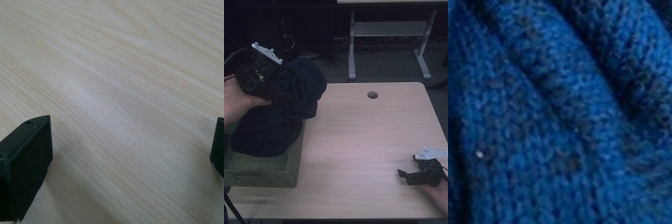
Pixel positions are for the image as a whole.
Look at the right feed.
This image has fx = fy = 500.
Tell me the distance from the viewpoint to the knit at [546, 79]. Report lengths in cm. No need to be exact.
around 7 cm
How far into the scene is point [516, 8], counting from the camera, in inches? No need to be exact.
around 3 in
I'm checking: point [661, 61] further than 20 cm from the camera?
no
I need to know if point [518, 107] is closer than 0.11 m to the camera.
yes
